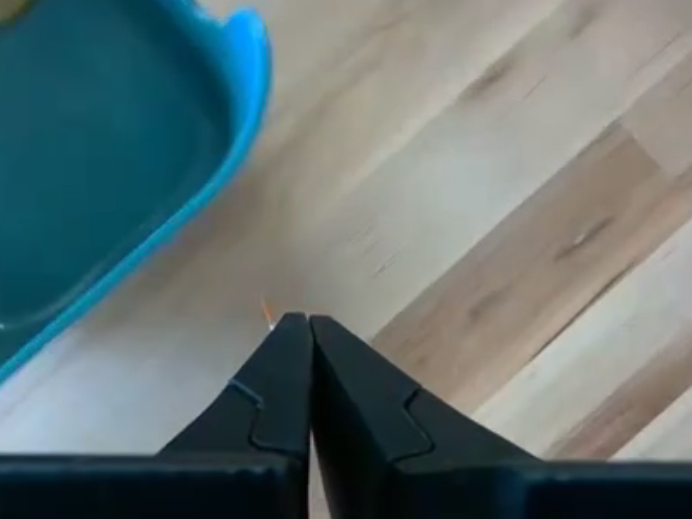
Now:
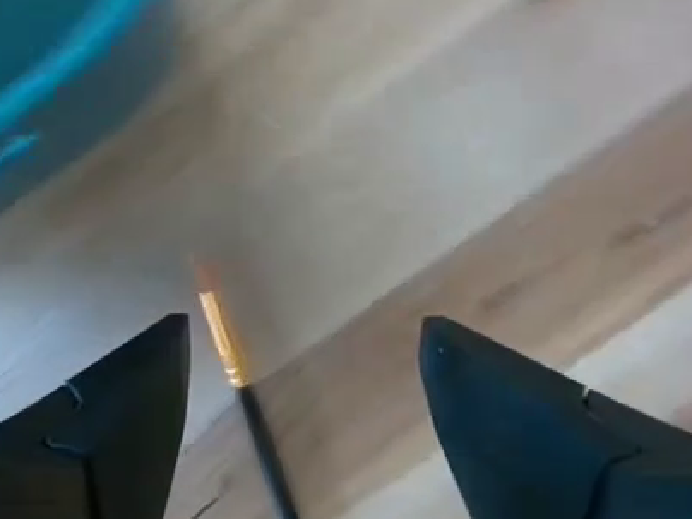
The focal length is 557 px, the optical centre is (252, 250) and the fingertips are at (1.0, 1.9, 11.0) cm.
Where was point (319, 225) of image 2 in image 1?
[345, 266]
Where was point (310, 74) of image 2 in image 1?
[327, 161]
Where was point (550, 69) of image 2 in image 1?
[493, 140]
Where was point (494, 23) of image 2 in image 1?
[449, 113]
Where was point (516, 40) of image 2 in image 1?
[466, 123]
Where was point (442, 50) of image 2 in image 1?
[416, 135]
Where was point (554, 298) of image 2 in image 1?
[520, 304]
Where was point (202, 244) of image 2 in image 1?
[262, 290]
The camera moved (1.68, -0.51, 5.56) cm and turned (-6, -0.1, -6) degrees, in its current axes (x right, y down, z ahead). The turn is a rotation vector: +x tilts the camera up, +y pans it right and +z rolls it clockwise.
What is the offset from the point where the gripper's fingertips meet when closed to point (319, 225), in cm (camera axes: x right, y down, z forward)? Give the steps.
In image 1: (345, 266)
Lens distortion: small
Corrected for the turn = (345, 266) rotated by (6, 0.1, 6) degrees = (347, 217)
Disparity in x = 347 − 319 = 28 px
Pixels from centre = 347 − 252 = 95 px
Depth = (focal length × move right − pixels from centre × move ahead) / disparity = (557 × 1.68 − 95 × 5.56) / 28 = (935.76 − 528.2) / 28 = 407.56 / 28 = 14.6 cm
Right of the camera = (x − centre x) × depth / focal length = (319 − 252) × 14.6 / 557 = 1.8 cm
Down from the camera = (y − centre y) × depth / focal length = (225 − 250) × 14.6 / 557 = -0.7 cm
Offset = (right, down, depth) − fingertips = (1.8, -0.7, 14.6) − (1.0, 1.9, 11.0) = (0.8, -2.6, 3.6) cm
Between the fingers? no
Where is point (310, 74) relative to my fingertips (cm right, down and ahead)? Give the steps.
In image 1: (327, 161)
Lens distortion: small
Corrected for the turn = (327, 161) rotated by (6, 0.1, 6) degrees = (342, 109)
Disparity in y = 109 − 74 = 35 px
Pixels from centre = 109 − 250 = -141 px
Depth = (focal length × move down − pixels from centre × move ahead) / disparity = (557 × (-0.51) − (-141) × 5.56) / 35 = (-284.07 − (-783.96)) / 35 = 499.89 / 35 = 14.3 cm
Right of the camera = (x − centre x) × depth / focal length = (310 − 252) × 14.3 / 557 = 1.5 cm
Down from the camera = (y − centre y) × depth / focal length = (74 − 250) × 14.3 / 557 = -4.5 cm
Offset = (right, down, depth) − fingertips = (1.5, -4.5, 14.3) − (1.0, 1.9, 11.0) = (0.5, -6.4, 3.3) cm
Between the fingers? no
